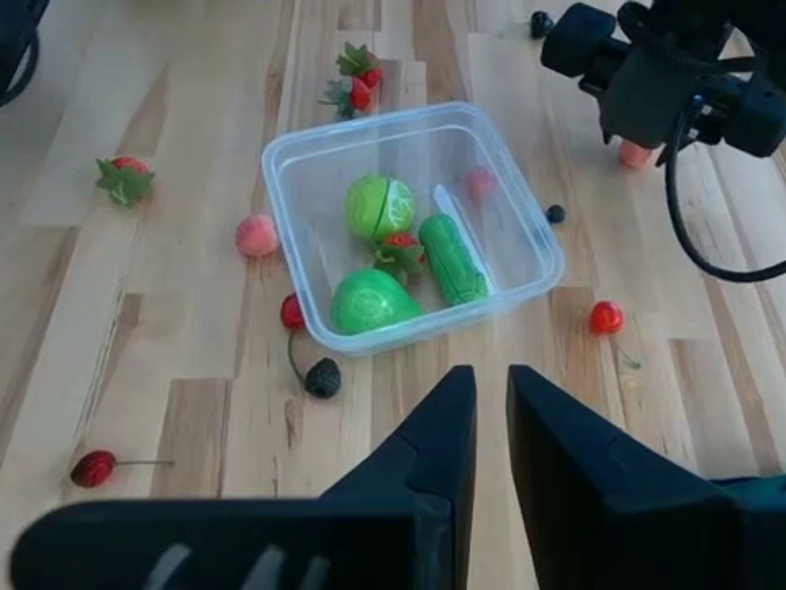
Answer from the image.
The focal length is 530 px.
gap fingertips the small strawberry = 0.292 m
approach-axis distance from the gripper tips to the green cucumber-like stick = 0.275 m
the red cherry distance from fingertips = 0.303 m
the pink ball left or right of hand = left
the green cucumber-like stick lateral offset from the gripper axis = 0.005 m left
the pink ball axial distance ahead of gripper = 0.288 m
